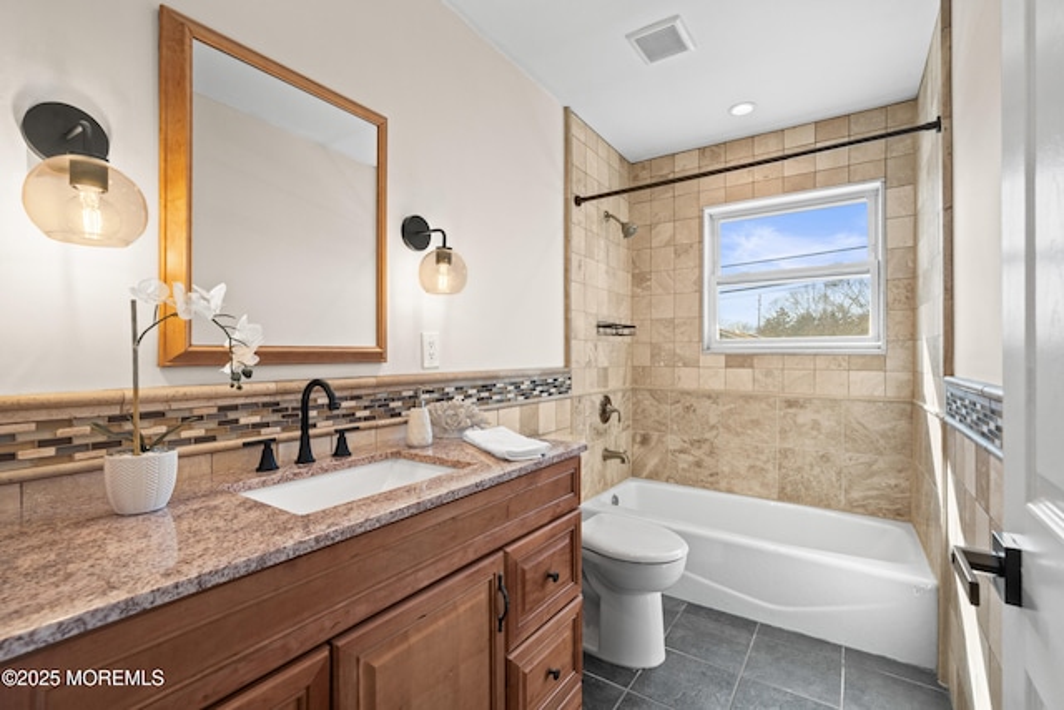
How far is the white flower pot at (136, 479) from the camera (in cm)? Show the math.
Edges: (103, 481), (176, 481)
True span: about 13.2 cm
Span in pixels = 176 - 103 = 73 px
Focal length: about 470 px
Depth = focal length * true span / span in pixels = 470 * 13.2 / 73 = 85.0 cm
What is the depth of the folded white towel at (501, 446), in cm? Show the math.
Edges: (466, 430), (544, 456)
True span: about 25.4 cm
Span in pixels = sqrt((544 - 466)^2 + (456 - 430)^2) = 82 px
Depth = focal length * true span / span in pixels = 470 * 25.4 / 82 = 145.6 cm
